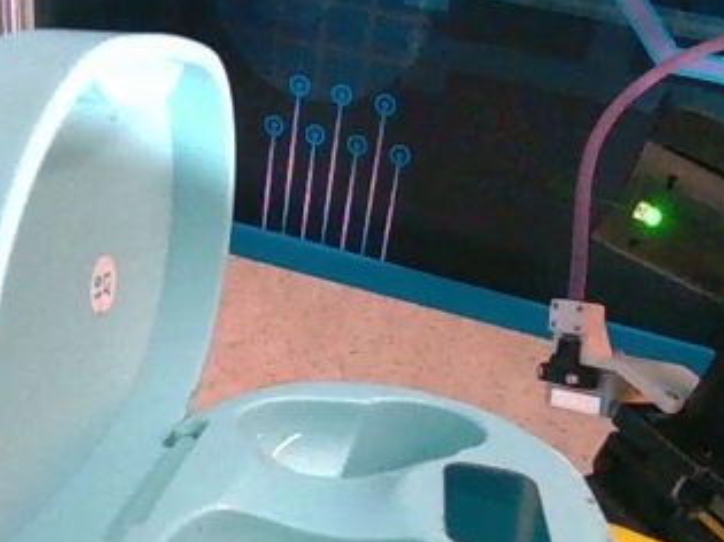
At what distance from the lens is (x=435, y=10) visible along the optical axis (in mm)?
663

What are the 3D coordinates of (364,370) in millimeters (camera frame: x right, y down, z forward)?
(1, 68, 610)

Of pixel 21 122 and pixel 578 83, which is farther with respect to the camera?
pixel 578 83

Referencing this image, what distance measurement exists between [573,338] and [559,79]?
11.87 inches

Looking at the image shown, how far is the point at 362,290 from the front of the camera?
0.703m

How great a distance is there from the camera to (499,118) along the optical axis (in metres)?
0.683

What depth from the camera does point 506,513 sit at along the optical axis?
0.271 feet

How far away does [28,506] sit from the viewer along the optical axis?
0.262ft

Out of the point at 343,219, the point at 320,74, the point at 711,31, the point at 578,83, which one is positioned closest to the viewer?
the point at 711,31

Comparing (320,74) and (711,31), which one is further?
(320,74)

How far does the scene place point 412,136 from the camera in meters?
0.711

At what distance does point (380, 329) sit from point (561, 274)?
16.6 centimetres

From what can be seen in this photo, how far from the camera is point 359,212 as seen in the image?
0.755 metres

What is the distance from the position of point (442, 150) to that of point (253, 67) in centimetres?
16.8

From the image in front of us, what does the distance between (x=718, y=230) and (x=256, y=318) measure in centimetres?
37.8

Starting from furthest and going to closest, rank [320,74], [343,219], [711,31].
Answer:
[343,219] → [320,74] → [711,31]

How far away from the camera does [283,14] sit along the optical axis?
2.295 ft

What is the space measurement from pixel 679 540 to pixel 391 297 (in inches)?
16.00

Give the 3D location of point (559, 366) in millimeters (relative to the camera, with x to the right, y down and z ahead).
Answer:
(92, 44, 420)

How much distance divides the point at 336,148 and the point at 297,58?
0.079m

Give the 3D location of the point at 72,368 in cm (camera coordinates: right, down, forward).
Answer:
(-3.0, 1.0, 9.3)

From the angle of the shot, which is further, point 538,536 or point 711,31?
point 711,31

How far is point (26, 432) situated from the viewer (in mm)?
82
